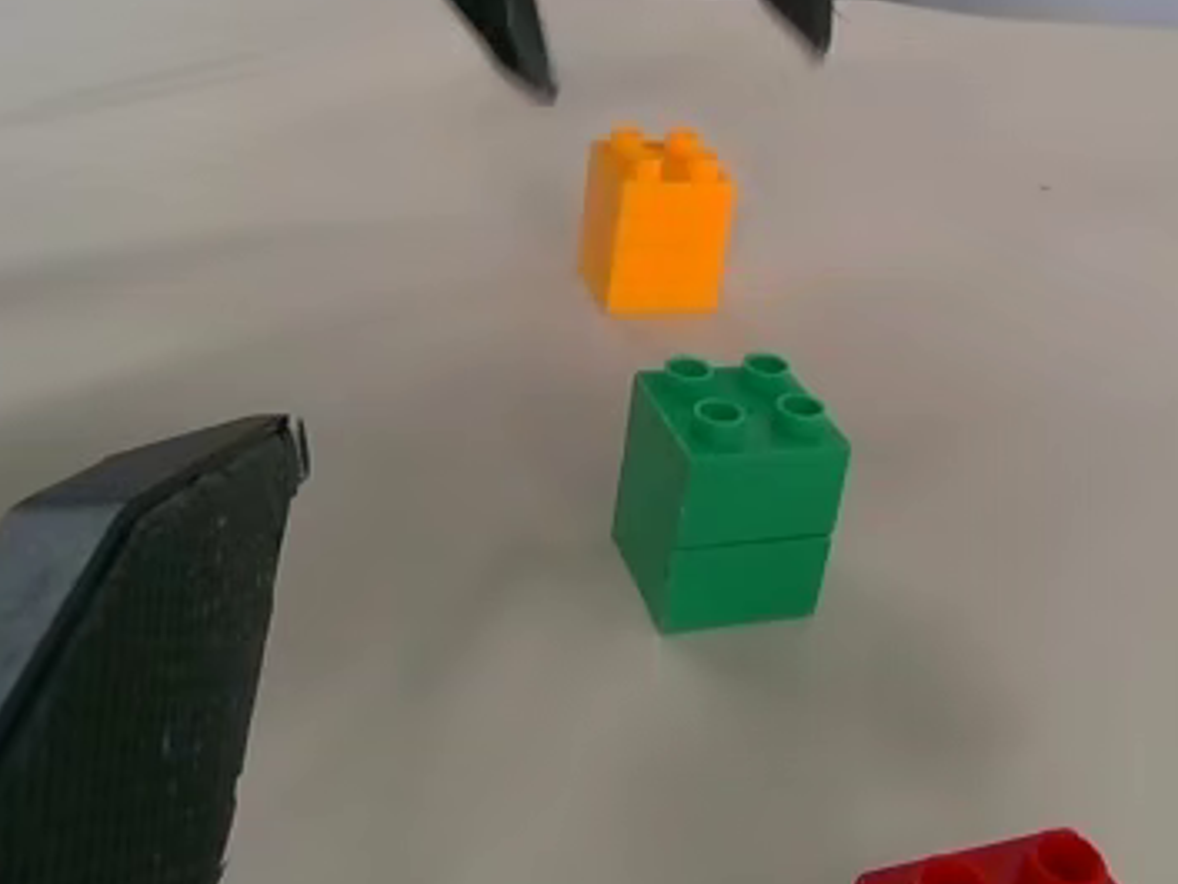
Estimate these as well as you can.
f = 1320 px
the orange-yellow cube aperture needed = 1.5 inches
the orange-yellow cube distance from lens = 13.3 inches
